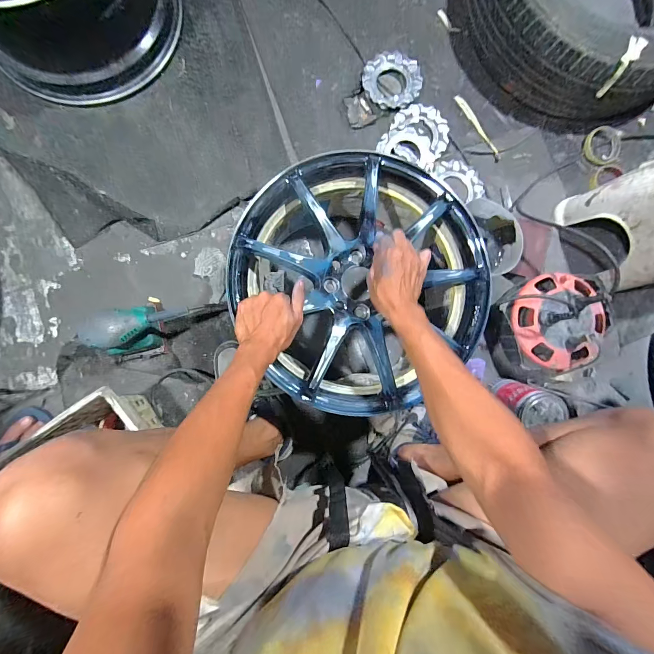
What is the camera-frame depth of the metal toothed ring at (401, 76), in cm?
74.6
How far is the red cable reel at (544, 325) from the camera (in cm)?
69.6
